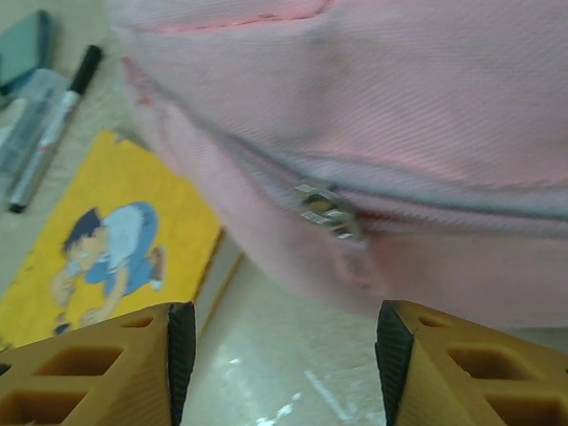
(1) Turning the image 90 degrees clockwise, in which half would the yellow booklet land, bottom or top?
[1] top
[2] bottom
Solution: 1
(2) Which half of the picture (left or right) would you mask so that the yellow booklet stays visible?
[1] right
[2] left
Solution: 1
